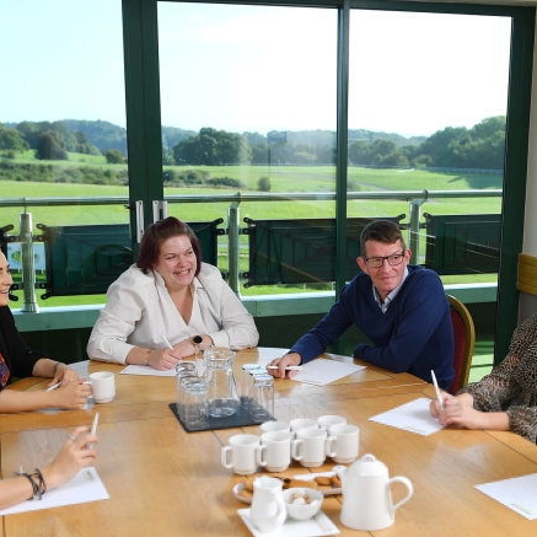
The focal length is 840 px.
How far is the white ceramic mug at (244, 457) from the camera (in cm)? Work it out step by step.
Opposite edges: (220, 454), (262, 454)
Actual size ≈ 9.7 cm
Apparent size = 262 - 220 = 42 px
Depth = focal length × actual size / apparent size = 840 × 9.7 / 42 = 194.0 cm
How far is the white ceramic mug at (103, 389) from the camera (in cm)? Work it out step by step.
Opposite edges: (102, 371), (102, 403)
Actual size ≈ 10.0 cm
Apparent size = 403 - 371 = 32 px
Depth = focal length × actual size / apparent size = 840 × 10.0 / 32 = 262.5 cm
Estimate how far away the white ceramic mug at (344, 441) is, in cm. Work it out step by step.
Opposite edges: (342, 423), (342, 464)
Actual size ≈ 10.0 cm
Apparent size = 464 - 423 = 41 px
Depth = focal length × actual size / apparent size = 840 × 10.0 / 41 = 204.9 cm
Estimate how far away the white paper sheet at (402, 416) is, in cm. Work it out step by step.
Opposite edges: (372, 421), (428, 398)
Actual size ≈ 17.5 cm
Apparent size = √((428 - 372)² + (421 - 398)²) = 61 px
Depth = focal length × actual size / apparent size = 840 × 17.5 / 61 = 241.0 cm
